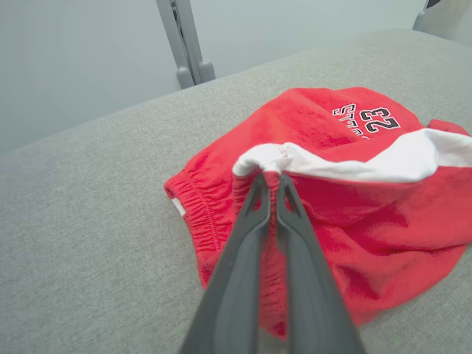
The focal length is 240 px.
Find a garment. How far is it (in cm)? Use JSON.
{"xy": [349, 153], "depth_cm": 17.3}
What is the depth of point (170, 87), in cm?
70.7
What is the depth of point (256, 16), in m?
0.705
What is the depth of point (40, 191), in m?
0.231
